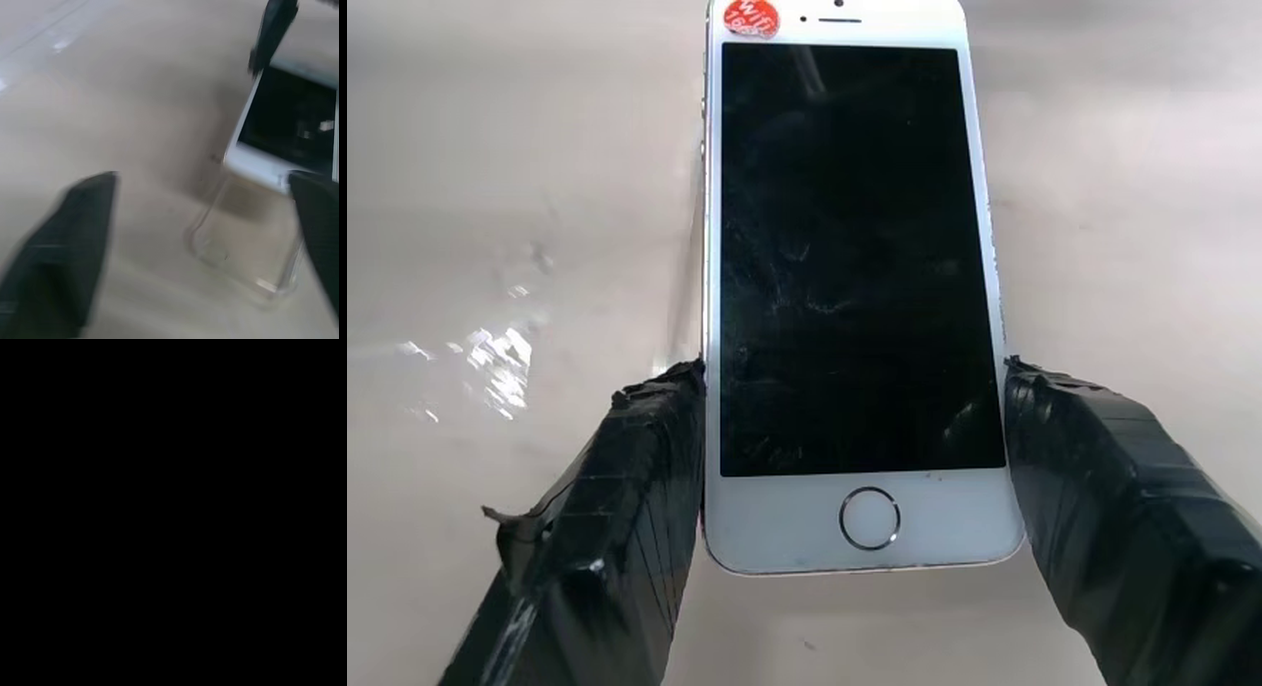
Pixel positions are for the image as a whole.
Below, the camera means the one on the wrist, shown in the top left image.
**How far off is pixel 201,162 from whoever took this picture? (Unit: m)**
The estimated depth of pixel 201,162 from the camera is 0.192 m.

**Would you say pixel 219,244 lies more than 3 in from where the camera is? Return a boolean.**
true

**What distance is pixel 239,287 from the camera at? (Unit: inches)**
Measured from the camera, pixel 239,287 is 5.6 in away.

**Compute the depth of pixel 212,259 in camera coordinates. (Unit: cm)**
Pixel 212,259 sits 15.1 cm from the camera.

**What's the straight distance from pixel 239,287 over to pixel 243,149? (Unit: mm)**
The Euclidean distance from pixel 239,287 to pixel 243,149 measures 73 mm.

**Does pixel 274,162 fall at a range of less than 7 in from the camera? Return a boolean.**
true

